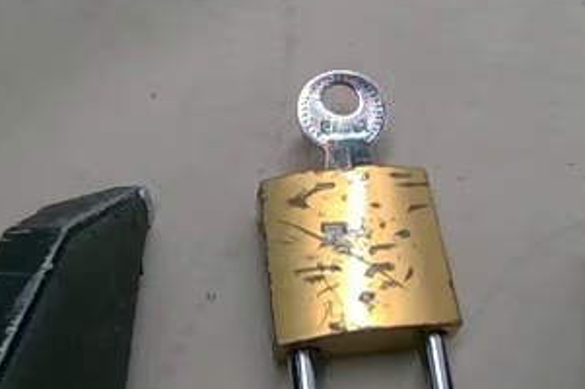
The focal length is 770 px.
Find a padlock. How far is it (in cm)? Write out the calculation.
Location: (360, 281)
Opposite edges: (270, 296), (449, 275)
Apparent size = √((449 − 270)² + (296 − 275)²) = 180 px
Real size ≈ 2.3 cm
Depth = focal length × real size / apparent size = 770 × 2.3 / 180 = 9.8 cm
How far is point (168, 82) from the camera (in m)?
0.118
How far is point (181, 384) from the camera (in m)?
0.096
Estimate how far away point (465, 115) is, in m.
0.118
